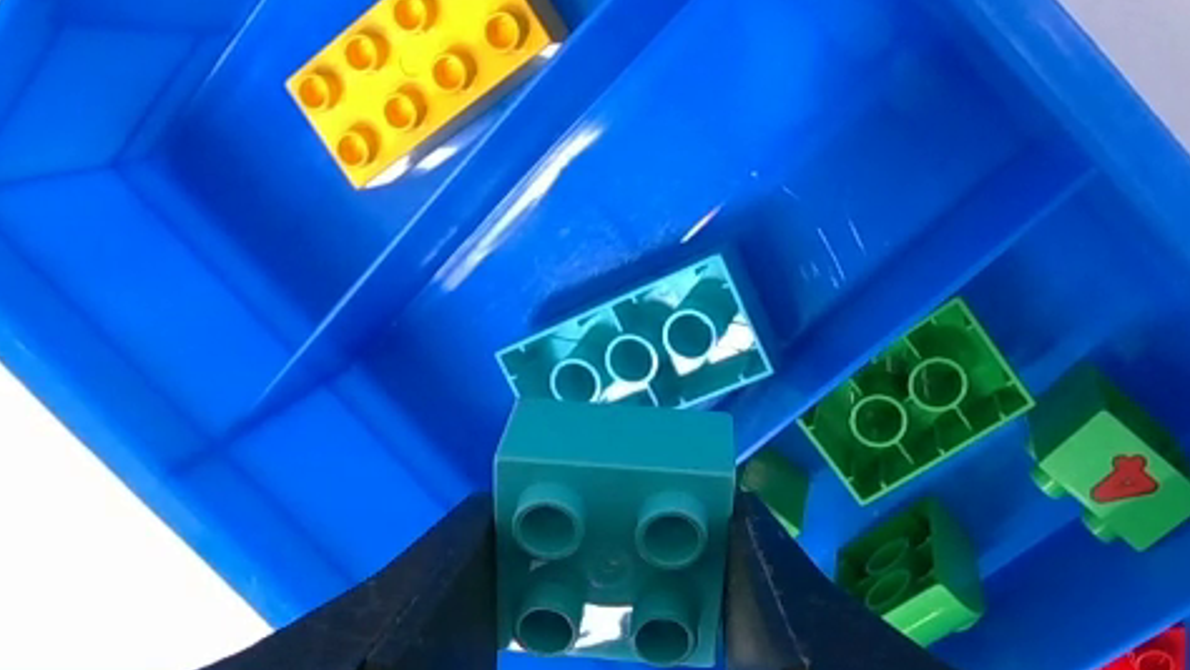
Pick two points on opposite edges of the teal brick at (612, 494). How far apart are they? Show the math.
Physical span ≈ 3.6 cm
Opposite edges: (599, 656), (620, 406)
Apparent span = √((620 − 599)² + (656 − 406)²) = 251 px
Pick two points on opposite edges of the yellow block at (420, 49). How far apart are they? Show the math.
Physical span ≈ 3.2 cm
Opposite edges: (382, 0), (469, 110)
Apparent span = √((469 − 382)² + (110 − 0)²) = 140 px
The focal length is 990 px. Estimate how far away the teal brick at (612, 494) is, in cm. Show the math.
Depth = focal length × physical span / apparent span = 990 × 3.6 / 251 = 14.2 cm
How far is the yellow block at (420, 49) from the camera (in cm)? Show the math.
Depth = focal length × physical span / apparent span = 990 × 3.2 / 140 = 22.6 cm
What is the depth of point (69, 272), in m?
0.231
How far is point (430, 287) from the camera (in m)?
0.271
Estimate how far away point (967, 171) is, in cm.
23.2
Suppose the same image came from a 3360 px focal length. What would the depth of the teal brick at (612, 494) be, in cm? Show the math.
Depth = focal length × physical span / apparent span = 3360 × 3.6 / 251 = 48.2 cm
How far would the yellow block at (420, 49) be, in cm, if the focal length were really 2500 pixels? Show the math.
Depth = focal length × physical span / apparent span = 2500 × 3.2 / 140 = 57.1 cm
